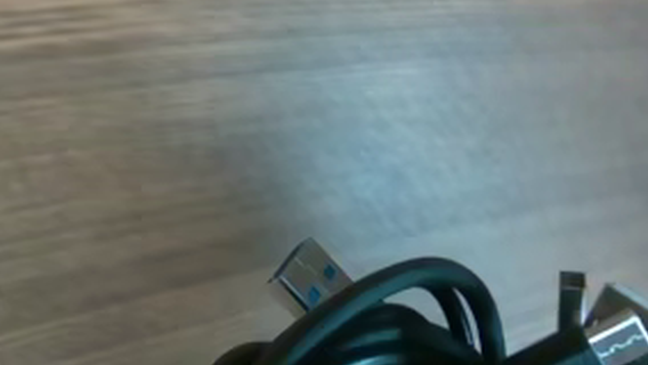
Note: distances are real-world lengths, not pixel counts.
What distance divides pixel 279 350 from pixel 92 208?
0.407 ft

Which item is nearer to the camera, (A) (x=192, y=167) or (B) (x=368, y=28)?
(A) (x=192, y=167)

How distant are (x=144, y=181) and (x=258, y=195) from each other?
0.132 ft

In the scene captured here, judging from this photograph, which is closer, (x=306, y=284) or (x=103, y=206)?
(x=306, y=284)

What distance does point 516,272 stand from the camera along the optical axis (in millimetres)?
313

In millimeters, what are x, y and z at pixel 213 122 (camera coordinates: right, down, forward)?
(-36, -19, 234)

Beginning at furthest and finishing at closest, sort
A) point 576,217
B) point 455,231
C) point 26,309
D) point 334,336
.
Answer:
1. point 576,217
2. point 455,231
3. point 26,309
4. point 334,336

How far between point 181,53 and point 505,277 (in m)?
0.16

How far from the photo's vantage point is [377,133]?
0.890ft

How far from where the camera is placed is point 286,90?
0.25m

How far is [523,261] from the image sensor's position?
31.5 centimetres

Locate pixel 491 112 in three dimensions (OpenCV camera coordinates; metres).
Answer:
(0.064, -0.027, 0.302)

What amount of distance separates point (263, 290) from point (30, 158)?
8.8 cm

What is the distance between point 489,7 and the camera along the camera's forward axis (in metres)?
0.30

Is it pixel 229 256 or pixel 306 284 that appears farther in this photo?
pixel 229 256

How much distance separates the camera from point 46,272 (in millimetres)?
205

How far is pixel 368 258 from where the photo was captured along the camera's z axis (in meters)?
0.27

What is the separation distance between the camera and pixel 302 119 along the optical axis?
253 mm

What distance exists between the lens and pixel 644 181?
357mm

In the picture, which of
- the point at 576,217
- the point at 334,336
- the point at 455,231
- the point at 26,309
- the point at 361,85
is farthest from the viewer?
the point at 576,217

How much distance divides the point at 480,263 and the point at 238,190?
4.40 inches

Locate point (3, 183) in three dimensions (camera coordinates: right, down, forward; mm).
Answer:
(-90, 0, 198)

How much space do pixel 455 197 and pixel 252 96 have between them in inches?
3.74
